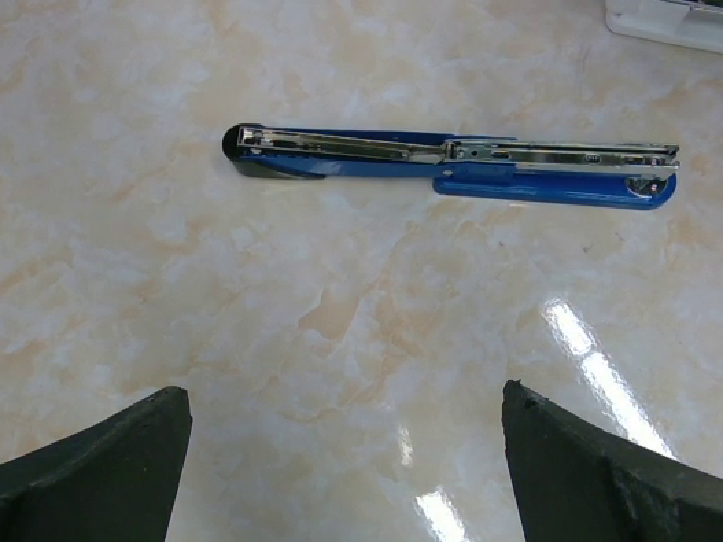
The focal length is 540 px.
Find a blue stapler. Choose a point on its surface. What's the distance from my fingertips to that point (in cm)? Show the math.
Where the fingertips would meet: pixel (342, 399), depth ≈ 14.9 cm
Blue stapler: pixel (501, 168), depth ≈ 32.7 cm
Ahead = object depth − fingertip depth = 32.7 − 14.9 = 17.8 cm
Right of the fingertips ≈ 9.8 cm
Down from the fingertips ≈ -11.8 cm
Distance = √(ahead² + right² + down²) = √(17.8² + 9.8² + (-11.8)²) = 23.5 cm
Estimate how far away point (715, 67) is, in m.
0.36
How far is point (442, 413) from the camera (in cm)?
32.9
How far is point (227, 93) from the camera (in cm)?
37.8
